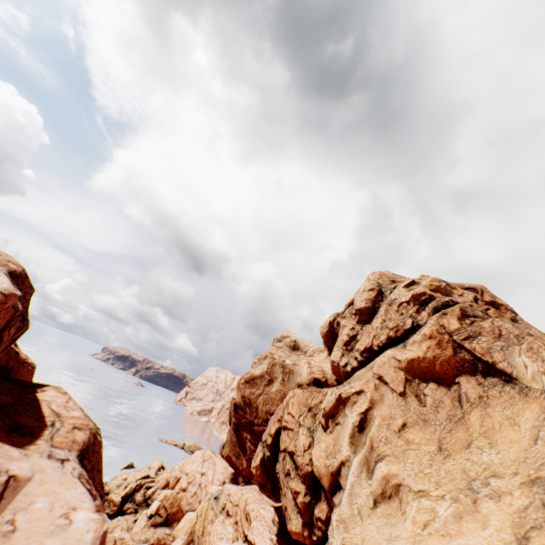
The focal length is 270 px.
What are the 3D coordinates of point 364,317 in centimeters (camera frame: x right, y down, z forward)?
(779, 377, 2297)

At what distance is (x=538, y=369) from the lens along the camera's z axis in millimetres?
16766

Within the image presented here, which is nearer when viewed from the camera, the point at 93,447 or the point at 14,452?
the point at 14,452

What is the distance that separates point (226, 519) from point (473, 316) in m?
29.5

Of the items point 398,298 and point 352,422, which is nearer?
point 352,422

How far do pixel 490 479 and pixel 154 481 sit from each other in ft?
152

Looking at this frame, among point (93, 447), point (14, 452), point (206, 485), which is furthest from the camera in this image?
point (206, 485)

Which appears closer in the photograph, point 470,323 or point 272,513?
point 470,323

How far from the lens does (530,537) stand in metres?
9.77

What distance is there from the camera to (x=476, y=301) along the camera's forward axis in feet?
87.7

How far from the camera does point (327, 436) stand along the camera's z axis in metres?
16.8

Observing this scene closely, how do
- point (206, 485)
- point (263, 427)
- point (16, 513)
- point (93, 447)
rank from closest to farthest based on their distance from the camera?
point (16, 513) → point (93, 447) → point (263, 427) → point (206, 485)

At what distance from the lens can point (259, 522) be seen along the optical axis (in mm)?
21516

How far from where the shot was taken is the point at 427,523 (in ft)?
35.2

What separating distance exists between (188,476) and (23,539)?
35517 millimetres

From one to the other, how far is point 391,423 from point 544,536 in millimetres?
6393

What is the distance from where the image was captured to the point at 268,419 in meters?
30.6

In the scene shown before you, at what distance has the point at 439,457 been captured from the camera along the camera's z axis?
43.8ft

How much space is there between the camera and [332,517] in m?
11.6

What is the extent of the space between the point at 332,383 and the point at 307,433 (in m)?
6.67

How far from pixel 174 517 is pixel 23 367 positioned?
1024 inches

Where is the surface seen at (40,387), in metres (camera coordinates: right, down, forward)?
(-18.08, 8.99, 21.23)

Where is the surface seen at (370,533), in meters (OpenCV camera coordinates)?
(3.94, 10.45, 10.91)
